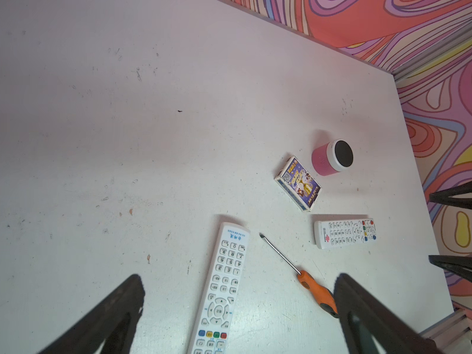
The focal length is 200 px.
Prompt: Are the gripper fingertips closer than 0.49 meters to the remote control located at 211,326? True or false?
Response: true

